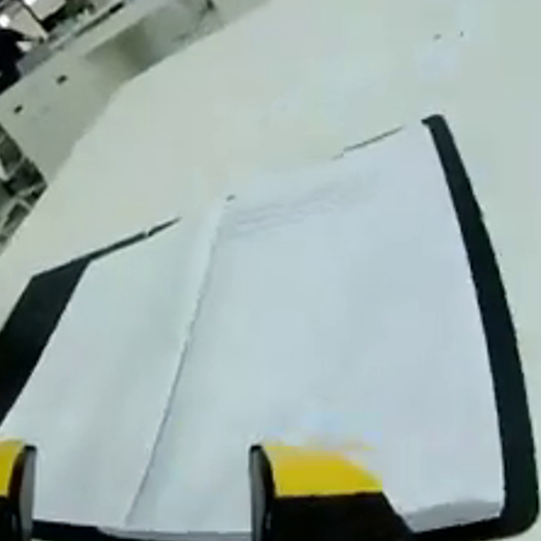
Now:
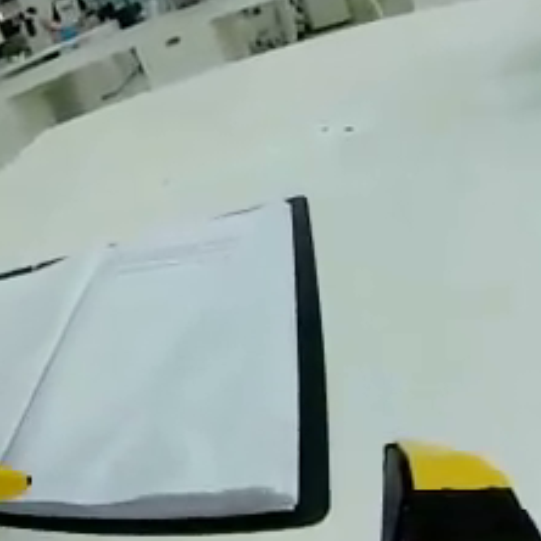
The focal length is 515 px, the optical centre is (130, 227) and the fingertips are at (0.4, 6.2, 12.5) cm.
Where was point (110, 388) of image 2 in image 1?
[266, 371]
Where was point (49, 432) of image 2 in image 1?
[202, 430]
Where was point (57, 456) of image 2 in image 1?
[215, 462]
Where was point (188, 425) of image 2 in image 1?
[372, 402]
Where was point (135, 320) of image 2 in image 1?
[279, 283]
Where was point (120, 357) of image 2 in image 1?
[271, 330]
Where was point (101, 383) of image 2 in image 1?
[253, 366]
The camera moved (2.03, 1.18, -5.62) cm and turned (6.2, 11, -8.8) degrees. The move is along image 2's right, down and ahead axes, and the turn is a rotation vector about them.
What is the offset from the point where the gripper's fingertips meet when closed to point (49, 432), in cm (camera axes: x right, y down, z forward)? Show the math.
Same point in image 1: (202, 430)
Lens distortion: large, but it mostly cancels out here
Corrected for the turn = (202, 430) rotated by (-6.2, -11, 8.8) degrees = (66, 498)
Disparity in y = 498 - 432 = 66 px
Pixels from centre = 498 - 227 = 271 px
Depth = (focal length * move down - pixels from centre * move ahead) / disparity = (515 * 1.18 - 271 * (-5.62)) / 66 = (607.7 - (-1523.02)) / 66 = 2130.72 / 66 = 32.3 cm
Right of the camera ~ -5.4 cm
Down from the camera ~ 13.7 cm
From the fingertips = (right, down, depth) - fingertips = (-5.4, 13.7, 32.3) - (0.4, 6.2, 12.5) = (-5.8, 7.5, 19.8) cm
Is that point where the fingertips would close? no
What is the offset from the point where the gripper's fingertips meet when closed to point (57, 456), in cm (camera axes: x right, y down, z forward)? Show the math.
Same point in image 1: (215, 462)
Lens distortion: large, but it mostly cancels out here
Corrected for the turn = (215, 462) rotated by (-6.2, -11, 8.8) degrees = (75, 534)
Disparity in y = 534 - 456 = 78 px
Pixels from centre = 534 - 227 = 307 px
Depth = (focal length * move down - pixels from centre * move ahead) / disparity = (515 * 1.18 - 307 * (-5.62)) / 78 = (607.7 - (-1725.34)) / 78 = 2333.04 / 78 = 29.9 cm
Right of the camera ~ -4.6 cm
Down from the camera ~ 14.5 cm
From the fingertips = (right, down, depth) - fingertips = (-4.6, 14.5, 29.9) - (0.4, 6.2, 12.5) = (-5.0, 8.3, 17.4) cm
Is that point where the fingertips would close? no
